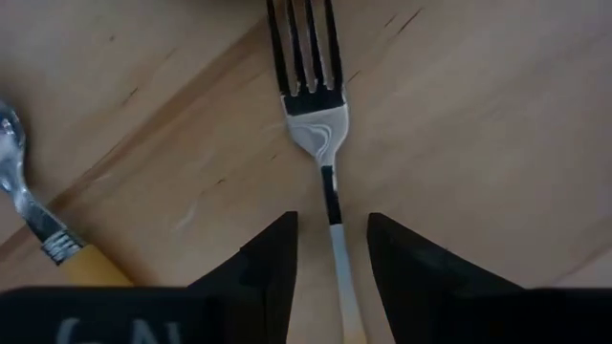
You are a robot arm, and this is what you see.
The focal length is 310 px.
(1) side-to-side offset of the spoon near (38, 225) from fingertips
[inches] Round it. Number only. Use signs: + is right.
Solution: -4
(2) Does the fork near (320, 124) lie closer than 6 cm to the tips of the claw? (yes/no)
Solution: Yes
